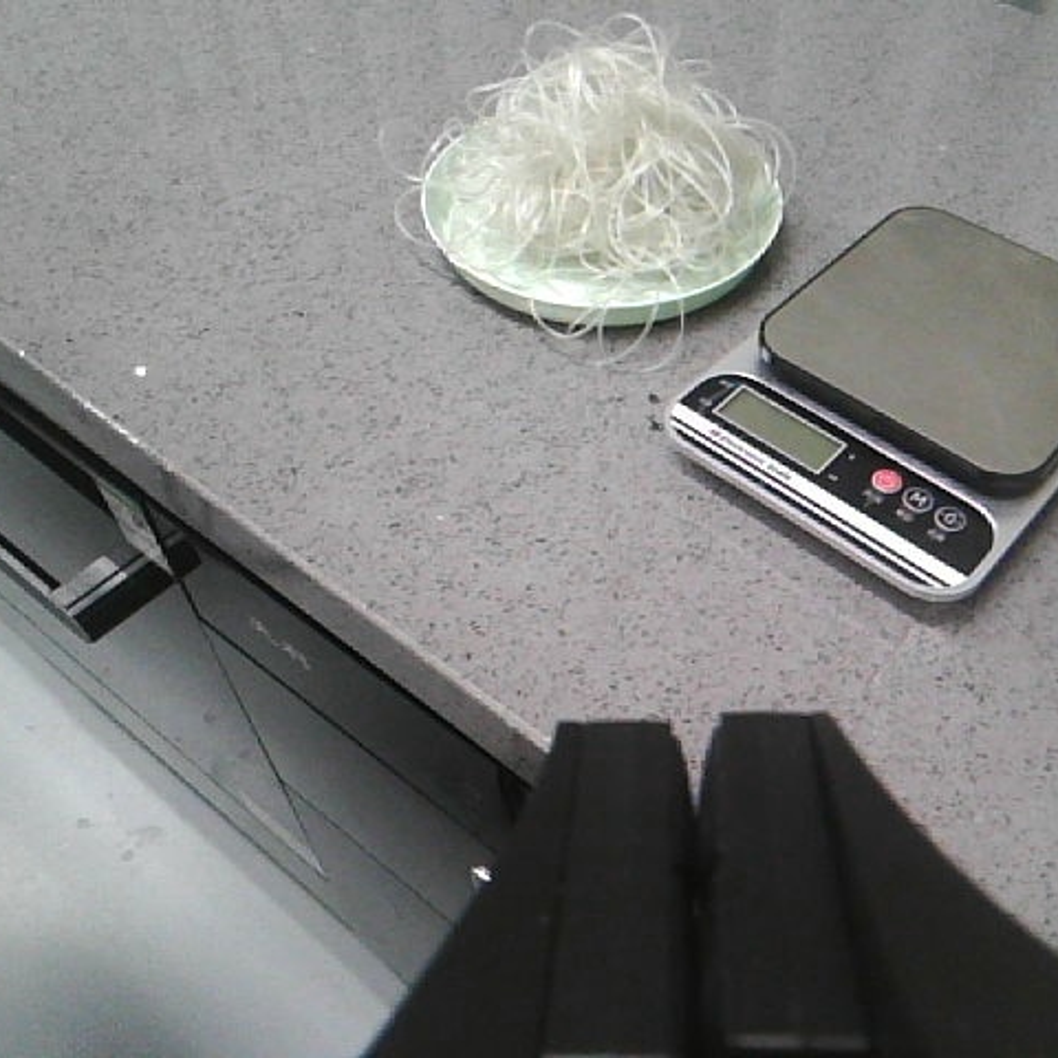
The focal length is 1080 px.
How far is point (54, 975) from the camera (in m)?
1.09
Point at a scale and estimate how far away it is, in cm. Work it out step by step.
Location: (909, 408)
Edge pixels: (802, 287), (1053, 493)
Size in the image = sqrt((1053 - 802)^2 + (493 - 287)^2) = 325 px
Real size ≈ 14.2 cm
Distance from the camera = focal length * real size / size in the image = 1080 * 14.2 / 325 = 47.2 cm
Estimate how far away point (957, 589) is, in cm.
40.0
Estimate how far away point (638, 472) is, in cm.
46.1
